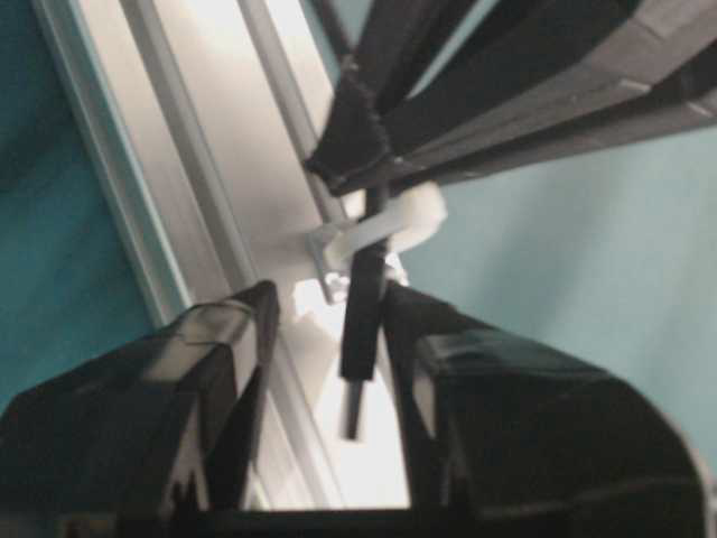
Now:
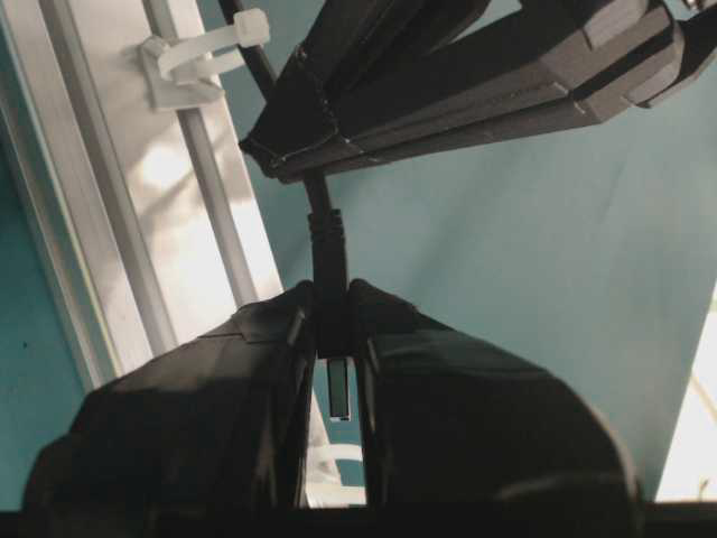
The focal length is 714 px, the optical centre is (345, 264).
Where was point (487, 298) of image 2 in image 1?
[686, 388]
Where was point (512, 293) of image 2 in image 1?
[713, 375]
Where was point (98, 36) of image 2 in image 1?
[243, 202]
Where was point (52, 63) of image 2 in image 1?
[197, 244]
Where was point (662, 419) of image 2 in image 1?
out of view
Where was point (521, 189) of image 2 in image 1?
[708, 251]
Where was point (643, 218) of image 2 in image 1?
out of view
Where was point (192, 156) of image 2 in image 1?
hidden
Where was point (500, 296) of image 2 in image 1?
[700, 382]
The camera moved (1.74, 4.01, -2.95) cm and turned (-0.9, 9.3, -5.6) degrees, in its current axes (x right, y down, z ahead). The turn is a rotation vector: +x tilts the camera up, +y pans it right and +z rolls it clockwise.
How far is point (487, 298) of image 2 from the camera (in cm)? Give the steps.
In image 1: (686, 388)
Lens distortion: small
Without the rotation = (686, 388) rotated by (0.9, -9.3, 5.6) degrees = (540, 395)
Disparity in y = 395 - 298 = 97 px
Pixels from centre = 395 - 264 = 131 px
Depth = (focal length · move down - pixels from centre · move ahead) / disparity = (714 · 4.01 - 131 · (-2.95)) / 97 = (2863.14 - (-386.45)) / 97 = 3249.59 / 97 = 33.5 cm
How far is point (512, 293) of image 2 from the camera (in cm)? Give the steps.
In image 1: (713, 375)
Lens distortion: small
Without the rotation = (713, 375) rotated by (0.9, -9.3, 5.6) degrees = (565, 384)
Disparity in y = 384 - 293 = 91 px
Pixels from centre = 384 - 264 = 120 px
Depth = (focal length · move down - pixels from centre · move ahead) / disparity = (714 · 4.01 - 120 · (-2.95)) / 91 = (2863.14 - (-354)) / 91 = 3217.14 / 91 = 35.4 cm
